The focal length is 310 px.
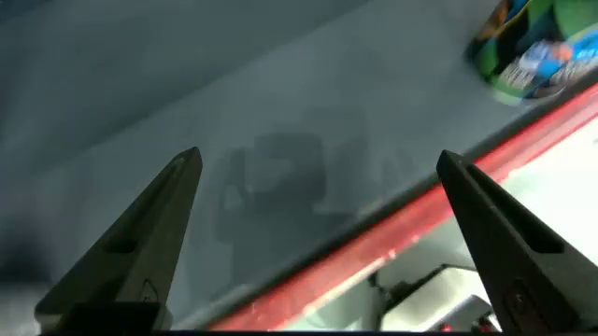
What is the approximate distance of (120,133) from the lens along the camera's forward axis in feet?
0.715

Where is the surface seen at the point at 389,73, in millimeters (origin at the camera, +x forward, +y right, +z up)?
(222, 66, 74)

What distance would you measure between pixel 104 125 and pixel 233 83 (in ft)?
0.318

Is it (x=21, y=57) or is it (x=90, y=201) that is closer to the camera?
(x=90, y=201)

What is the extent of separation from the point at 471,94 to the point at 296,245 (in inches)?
6.21

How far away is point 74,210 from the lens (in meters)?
0.201

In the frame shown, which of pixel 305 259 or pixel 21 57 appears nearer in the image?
pixel 305 259

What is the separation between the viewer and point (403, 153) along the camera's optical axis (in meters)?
0.200

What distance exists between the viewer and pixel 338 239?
0.185 meters

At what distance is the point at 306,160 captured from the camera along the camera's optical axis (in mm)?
203

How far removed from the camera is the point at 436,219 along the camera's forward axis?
0.213 m

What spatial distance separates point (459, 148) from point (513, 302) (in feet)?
0.442

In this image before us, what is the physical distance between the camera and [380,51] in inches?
8.99

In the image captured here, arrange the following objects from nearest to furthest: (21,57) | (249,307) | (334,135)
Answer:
(249,307) < (334,135) < (21,57)

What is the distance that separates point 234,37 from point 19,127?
0.171 meters

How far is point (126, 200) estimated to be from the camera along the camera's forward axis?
20.1cm

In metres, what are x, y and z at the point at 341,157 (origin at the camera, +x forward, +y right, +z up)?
(0.202, 0.029, 0.012)

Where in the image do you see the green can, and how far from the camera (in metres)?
(537,47), 0.171 metres
